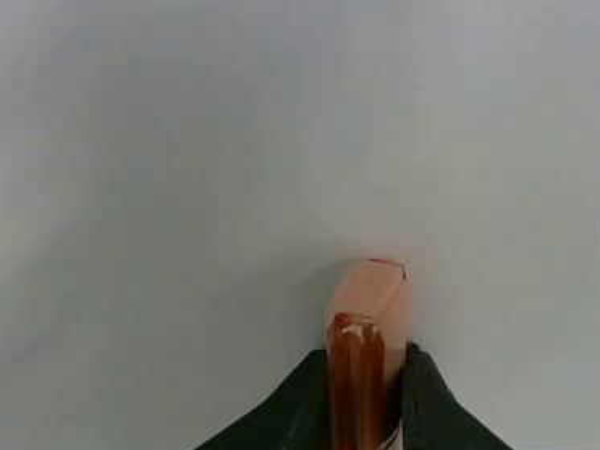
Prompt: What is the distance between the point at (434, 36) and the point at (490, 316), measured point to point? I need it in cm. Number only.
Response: 6.1

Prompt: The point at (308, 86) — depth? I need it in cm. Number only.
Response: 12.0

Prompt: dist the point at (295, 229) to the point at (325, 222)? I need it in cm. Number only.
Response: 0.7

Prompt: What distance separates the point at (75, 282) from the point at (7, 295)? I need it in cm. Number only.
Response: 1.7

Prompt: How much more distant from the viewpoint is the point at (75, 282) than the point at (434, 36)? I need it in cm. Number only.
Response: 3.5

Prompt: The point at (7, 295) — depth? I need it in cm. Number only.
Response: 15.1

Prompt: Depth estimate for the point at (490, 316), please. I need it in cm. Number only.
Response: 13.7

